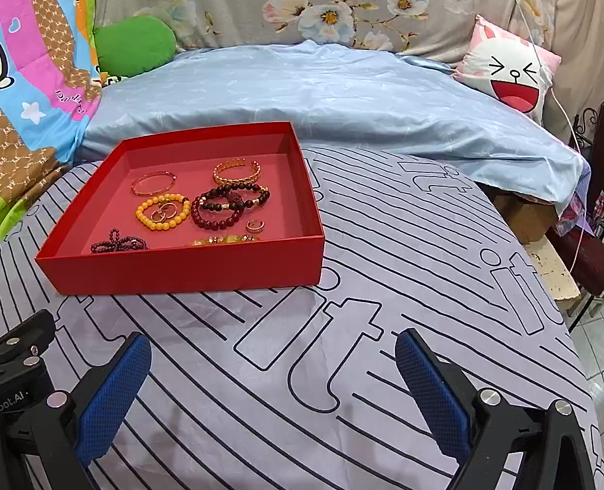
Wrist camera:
Operator: Q: distance between the point at [413, 438] and the shallow red box located at [184, 270]? (in centimeters) Round it. Reply in plain English.
Robot: That's roughly 19 centimetres.
Operator: what is distance of the shallow red box located at [184, 270] to the camera
(in centimeters) Round it. Reply in plain English.
Robot: Around 21 centimetres.
Operator: The point at [219, 232] and the point at [212, 415]: which of them is farther from the lens? Reply in plain English.
Robot: The point at [219, 232] is further away.
Operator: Could you tell me how far apart the point at [212, 415] and the point at [195, 375] really are? (in centimeters) Round it. Reply in plain English.
Robot: Around 3 centimetres.
Operator: I need to know if the point at [201, 115] is closer than 100 centimetres to the camera. Write 1 for yes and 0 for no.
Robot: 1
Operator: I need the depth offset of the point at [195, 375] relative to the point at [413, 438], please. (in centimeters) Round it. Reply in plain English.
Robot: 3 centimetres behind.
Operator: Less than 27 centimetres from the camera: is that where the point at [87, 109] is? Write 1 for yes and 0 for no.
Robot: 0
Operator: what is distance between the point at [190, 185] and the point at [219, 232]
(in centimeters) Round it. Reply in plain English.
Robot: I get 10 centimetres.
